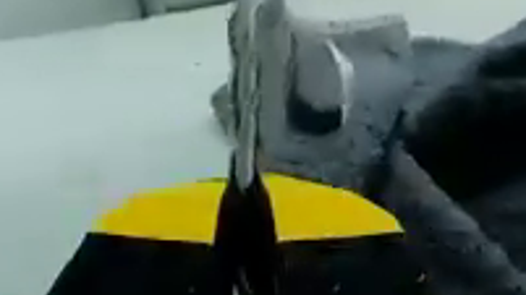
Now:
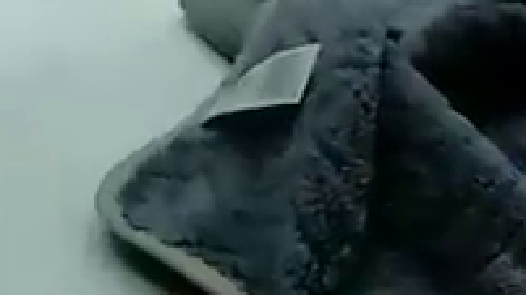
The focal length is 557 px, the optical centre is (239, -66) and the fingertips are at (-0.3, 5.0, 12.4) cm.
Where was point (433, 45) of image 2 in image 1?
[423, 127]
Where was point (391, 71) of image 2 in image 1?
[390, 153]
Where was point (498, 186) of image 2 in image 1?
[466, 253]
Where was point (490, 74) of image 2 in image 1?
[478, 148]
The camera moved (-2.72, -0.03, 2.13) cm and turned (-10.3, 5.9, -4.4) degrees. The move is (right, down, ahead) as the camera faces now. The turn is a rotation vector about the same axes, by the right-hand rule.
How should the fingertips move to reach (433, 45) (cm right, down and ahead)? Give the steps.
Match in image 1: (423, 127)
Lens distortion: noticeable, but triangulation still works here
With the camera's turn undone = (423, 127) rotated by (10.3, -5.9, 4.4) degrees = (344, 27)
Disparity in x = 344 - 433 = -89 px
Pixels from centre = 344 - 239 = 105 px
Depth = (focal length · move right - pixels from centre · move ahead) / disparity = (557 · (-2.72) - 105 · 2.13) / (-89) = (-1515.04 - 223.65) / (-89) = -1738.69 / (-89) = 19.5 cm
Right of the camera ≈ 7.2 cm
Down from the camera ≈ 4.2 cm
From the fingertips = (right, down, depth) - fingertips = (7.2, 4.2, 19.5) - (-0.3, 5.0, 12.4) = (7.5, -0.8, 7.1) cm
Between the fingers? no
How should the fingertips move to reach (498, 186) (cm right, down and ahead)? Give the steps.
Match in image 1: (466, 253)
Lens distortion: noticeable, but triangulation still works here
With the camera's turn undone = (466, 253) rotated by (10.3, -5.9, 4.4) degrees = (368, 136)
Disparity in x = 368 - 498 = -130 px
Pixels from centre = 368 - 239 = 129 px
Depth = (focal length · move right - pixels from centre · move ahead) / disparity = (557 · (-2.72) - 129 · 2.13) / (-130) = (-1515.04 - 274.77) / (-130) = -1789.81 / (-130) = 13.8 cm
Right of the camera ≈ 7.6 cm
Down from the camera ≈ 7.4 cm
From the fingertips = (right, down, depth) - fingertips = (7.6, 7.4, 13.8) - (-0.3, 5.0, 12.4) = (7.9, 2.4, 1.4) cm
Between the fingers? no
